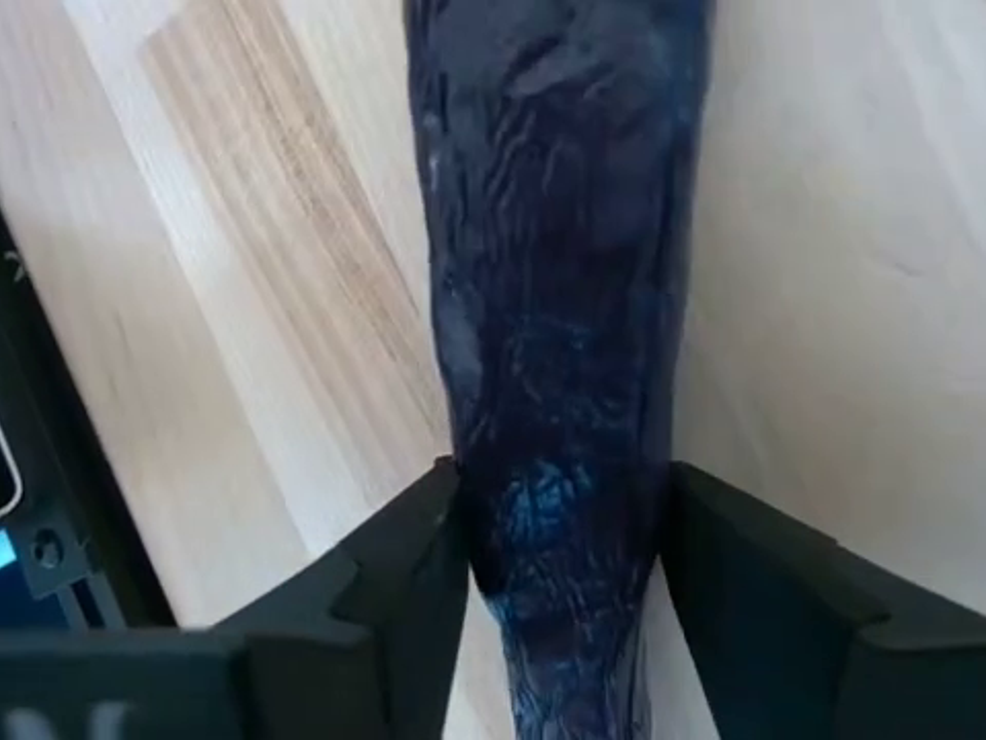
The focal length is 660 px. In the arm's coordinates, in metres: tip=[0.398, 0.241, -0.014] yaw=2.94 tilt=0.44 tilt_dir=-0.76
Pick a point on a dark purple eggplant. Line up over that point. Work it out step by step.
Dark purple eggplant: at (559, 309)
Going straight down, the gripper lands at: (581, 484)
Gap right in the picture ≈ 0.006 m (as if seen from straight overhead; perspective puts the point's pixel left of the landing spot)
Gap up in the picture ≈ 0.030 m
Picture right, in the arm's axes = (cos(yaw), sin(yaw)) = (cos(2.94), sin(2.94)) = (-0.980, 0.200)
Picture up, in the arm's axes = (-sin(yaw), cos(yaw)) = (-0.200, -0.980)
Move = gap right × picture right + gap up × picture up = 0.006 × (-0.980, 0.200) + 0.030 × (-0.200, -0.980) = (-0.012, -0.028) m
Goal = tip + move = (0.398, 0.241) + (-0.012, -0.028) = (0.386, 0.213) m
Distance to move = √((-0.012)² + (-0.028)²) = 0.030 m
Already lined up (within 0.02 m)? 0.030 ≥ 0.02, so no
